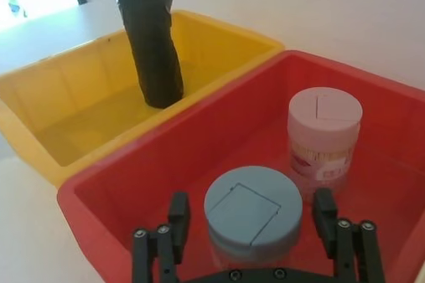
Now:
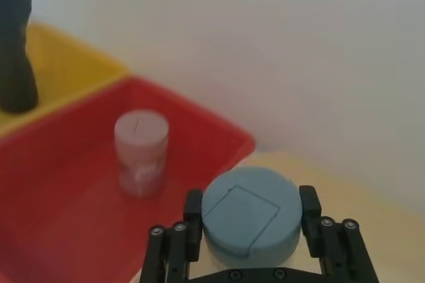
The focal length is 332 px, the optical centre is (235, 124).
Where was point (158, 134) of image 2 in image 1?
[349, 117]
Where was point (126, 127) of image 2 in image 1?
[303, 110]
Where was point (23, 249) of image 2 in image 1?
[190, 267]
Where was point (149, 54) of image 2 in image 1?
[299, 27]
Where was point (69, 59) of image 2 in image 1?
[211, 43]
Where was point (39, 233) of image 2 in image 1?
[204, 246]
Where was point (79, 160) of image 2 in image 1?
[235, 156]
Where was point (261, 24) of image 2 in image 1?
out of view
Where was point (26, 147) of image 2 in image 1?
[182, 141]
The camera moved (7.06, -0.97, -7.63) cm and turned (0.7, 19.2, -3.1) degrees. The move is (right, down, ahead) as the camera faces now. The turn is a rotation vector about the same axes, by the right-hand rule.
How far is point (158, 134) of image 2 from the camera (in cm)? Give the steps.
In image 1: (349, 117)
Lens distortion: small
With the camera's turn undone = (349, 117) rotated by (-0.7, -19.2, 3.1) degrees = (234, 124)
Parallax in x = 234 - 158 = 76 px
Pixels from centre = 234 - 235 = -1 px
Depth = (focal length * move right - pixels from centre * move ahead) / parallax = (332 * 7.06 - (-1) * (-7.63)) / 76 = (2343.92 - 7.63) / 76 = 2336.29 / 76 = 30.7 cm
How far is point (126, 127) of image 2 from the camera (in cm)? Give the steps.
In image 1: (303, 110)
Lens distortion: small
With the camera's turn undone = (303, 110) rotated by (-0.7, -19.2, 3.1) degrees = (191, 115)
Parallax in x = 191 - 126 = 65 px
Pixels from centre = 191 - 235 = -44 px
Depth = (focal length * move right - pixels from centre * move ahead) / parallax = (332 * 7.06 - (-44) * (-7.63)) / 65 = (2343.92 - 335.72) / 65 = 2008.2 / 65 = 30.9 cm
